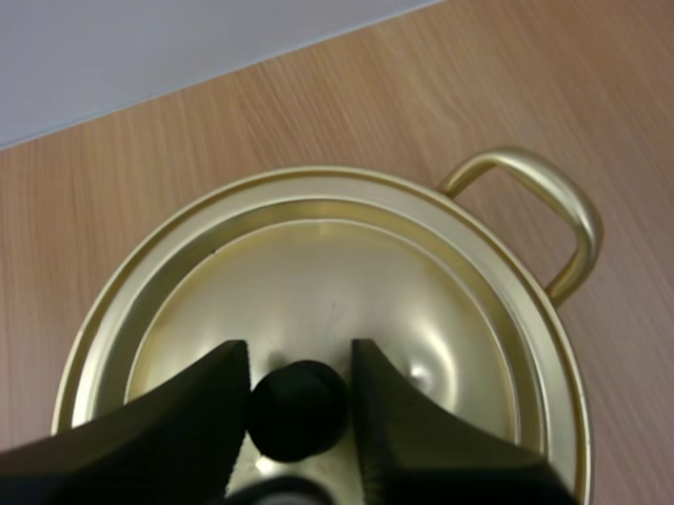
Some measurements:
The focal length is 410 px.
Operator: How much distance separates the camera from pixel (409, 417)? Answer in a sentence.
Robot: I'd say 7.2 cm.
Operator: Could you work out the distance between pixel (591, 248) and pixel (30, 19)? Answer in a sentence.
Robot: They're about 25.5 cm apart.
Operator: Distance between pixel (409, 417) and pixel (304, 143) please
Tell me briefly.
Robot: Somewhere around 19.0 cm.
